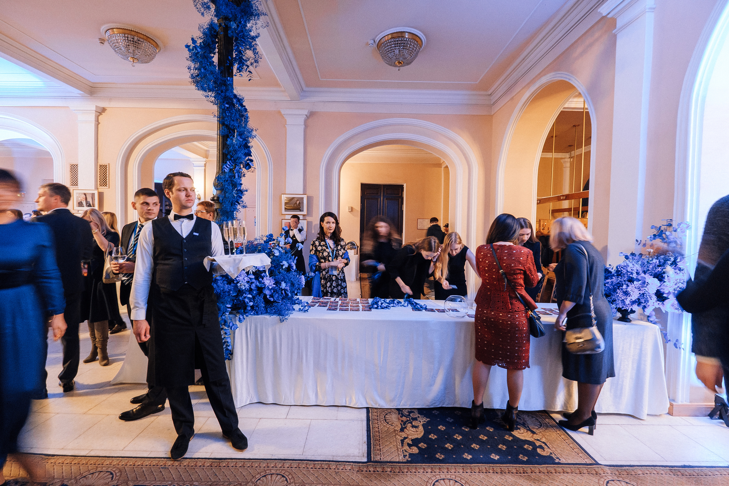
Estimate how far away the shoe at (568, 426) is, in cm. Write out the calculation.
Edge pixels: (558, 420), (594, 429)
Real size across the line of sight ≈ 27.7 cm
Size in the image = sqrt((594 - 558)^2 + (429 - 420)^2) = 37 px
Focal length ≈ 300 px
Distance from the camera = focal length * real size / size in the image = 300 * 27.7 / 37 = 224.6 cm
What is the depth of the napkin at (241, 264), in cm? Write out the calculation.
Edge pixels: (203, 264), (271, 260)
Real size across the line of sight ≈ 41.8 cm
Size in the image = sqrt((271 - 203)^2 + (264 - 260)^2) = 68 px
Distance from the camera = focal length * real size / size in the image = 300 * 41.8 / 68 = 184.4 cm
